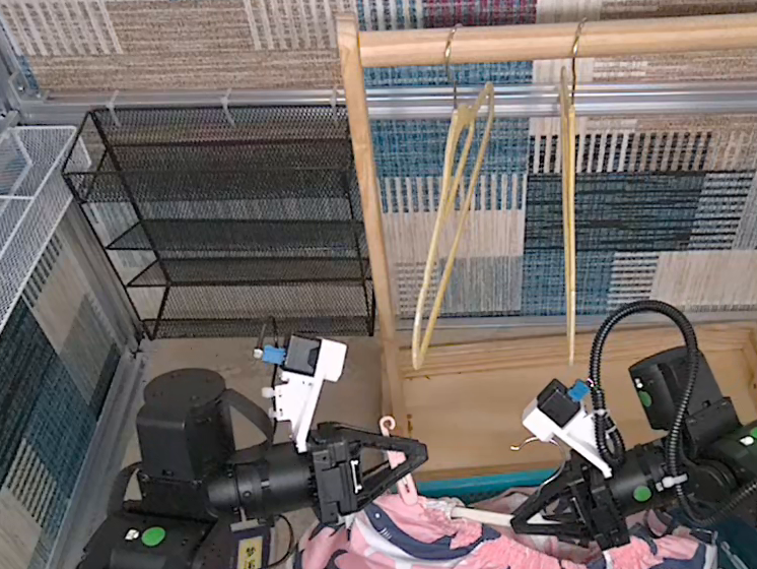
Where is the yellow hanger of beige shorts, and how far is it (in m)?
(451, 223), 1.135 m
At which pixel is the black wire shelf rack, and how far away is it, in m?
(218, 222), 1.116 m
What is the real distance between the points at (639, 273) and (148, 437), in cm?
87.0
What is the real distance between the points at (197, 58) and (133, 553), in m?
0.661
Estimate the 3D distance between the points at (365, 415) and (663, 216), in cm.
52.2
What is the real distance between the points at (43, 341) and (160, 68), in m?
0.394
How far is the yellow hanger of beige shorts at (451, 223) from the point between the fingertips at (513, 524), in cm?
55.4
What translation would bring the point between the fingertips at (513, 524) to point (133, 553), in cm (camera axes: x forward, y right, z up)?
-21.6, -26.9, 1.7
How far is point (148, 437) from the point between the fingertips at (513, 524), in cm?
34.6
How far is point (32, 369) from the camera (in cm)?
100.4
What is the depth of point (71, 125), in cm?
91.6
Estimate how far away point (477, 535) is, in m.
0.740
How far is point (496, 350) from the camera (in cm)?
114.5
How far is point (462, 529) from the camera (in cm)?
73.1
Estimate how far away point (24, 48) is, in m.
0.910
